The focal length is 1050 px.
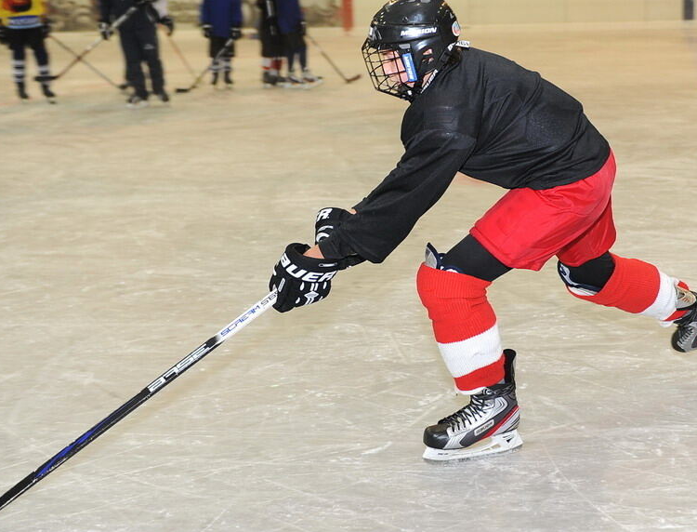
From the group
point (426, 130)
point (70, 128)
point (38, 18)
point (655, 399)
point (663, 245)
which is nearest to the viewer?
point (426, 130)

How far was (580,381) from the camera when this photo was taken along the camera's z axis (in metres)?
2.89

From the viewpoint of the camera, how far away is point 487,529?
2106 mm

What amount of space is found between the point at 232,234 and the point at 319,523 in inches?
103

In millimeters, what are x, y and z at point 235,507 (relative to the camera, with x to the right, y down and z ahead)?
(-240, 513, 2229)

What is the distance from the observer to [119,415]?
7.31 feet

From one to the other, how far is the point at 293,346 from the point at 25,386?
801mm

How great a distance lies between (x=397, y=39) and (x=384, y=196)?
33 cm

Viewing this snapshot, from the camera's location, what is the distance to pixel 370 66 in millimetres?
2291

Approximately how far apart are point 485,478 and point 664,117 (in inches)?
219

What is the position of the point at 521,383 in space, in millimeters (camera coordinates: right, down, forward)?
(479, 325, 2901)

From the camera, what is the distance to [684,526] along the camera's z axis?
210 centimetres

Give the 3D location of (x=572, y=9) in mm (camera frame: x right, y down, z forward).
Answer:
(3766, -4315, 17693)

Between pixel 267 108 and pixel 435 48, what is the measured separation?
6.63 metres

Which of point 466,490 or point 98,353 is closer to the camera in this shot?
point 466,490

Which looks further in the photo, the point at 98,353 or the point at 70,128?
the point at 70,128

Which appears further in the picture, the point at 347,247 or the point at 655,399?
the point at 655,399

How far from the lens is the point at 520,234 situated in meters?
2.30

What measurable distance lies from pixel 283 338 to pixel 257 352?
0.14 m

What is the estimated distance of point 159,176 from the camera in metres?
6.00

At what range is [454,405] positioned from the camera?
2764 mm

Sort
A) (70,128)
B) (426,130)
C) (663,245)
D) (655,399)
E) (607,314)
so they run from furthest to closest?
(70,128)
(663,245)
(607,314)
(655,399)
(426,130)

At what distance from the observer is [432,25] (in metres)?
2.15
